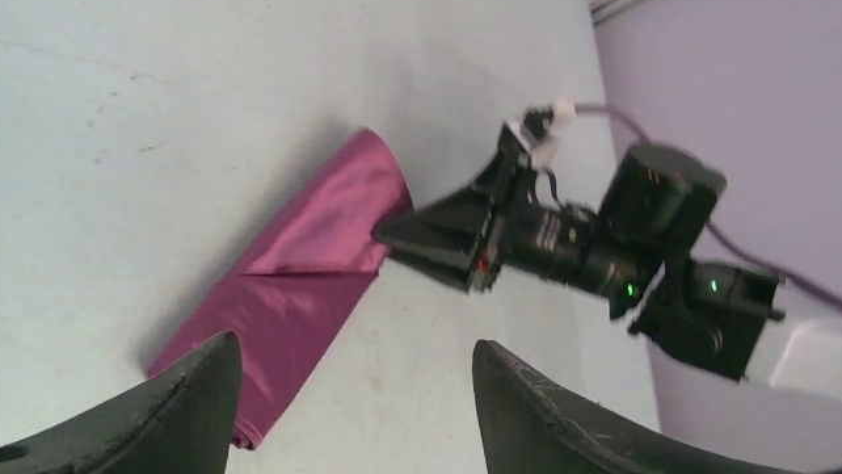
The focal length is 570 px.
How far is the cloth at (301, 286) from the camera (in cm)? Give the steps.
Physical size ≈ 8.6 cm
Opposite edges: (250, 247), (344, 319)
Apparent size = √((344 − 250)² + (319 − 247)²) = 118 px
Distance from the camera = focal length × physical size ÷ apparent size = 570 × 8.6 ÷ 118 = 41.5 cm
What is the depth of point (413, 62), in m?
0.557
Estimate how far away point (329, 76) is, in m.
0.474
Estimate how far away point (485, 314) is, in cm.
56.2
